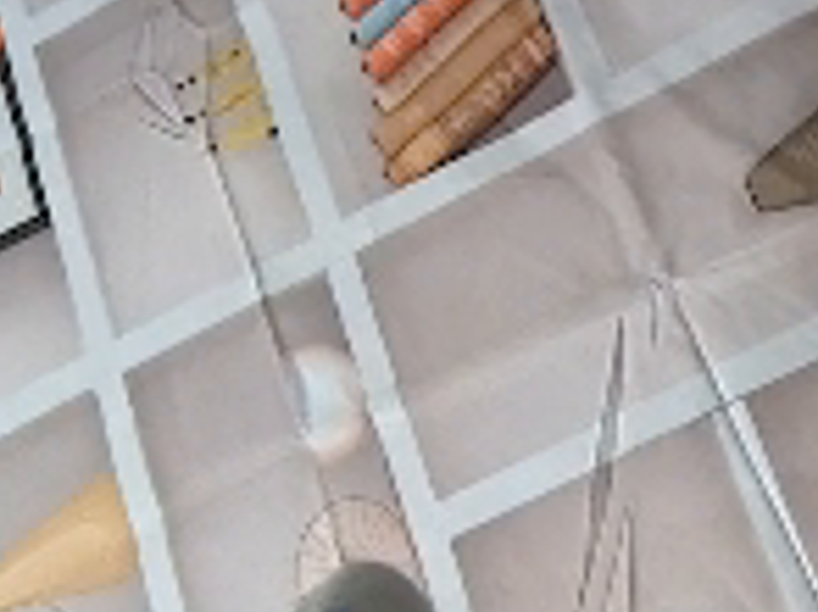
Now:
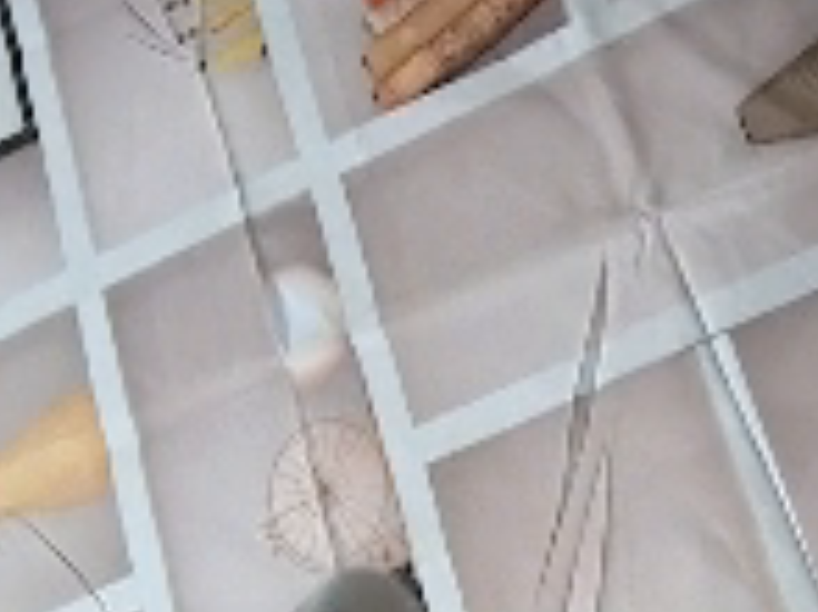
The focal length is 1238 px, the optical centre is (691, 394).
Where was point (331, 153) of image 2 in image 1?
[344, 231]
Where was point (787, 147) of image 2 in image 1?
[794, 213]
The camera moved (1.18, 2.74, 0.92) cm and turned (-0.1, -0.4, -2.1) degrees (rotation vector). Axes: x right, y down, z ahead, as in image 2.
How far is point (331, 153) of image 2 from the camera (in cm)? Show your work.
In image 1: (344, 231)
Lens distortion: small, but non-square pixels can throw off triangulation
Estimated depth ~ 62.7 cm
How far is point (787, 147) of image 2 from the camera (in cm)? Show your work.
In image 1: (794, 213)
Lens distortion: small, but non-square pixels can throw off triangulation
Estimated depth ~ 57.3 cm
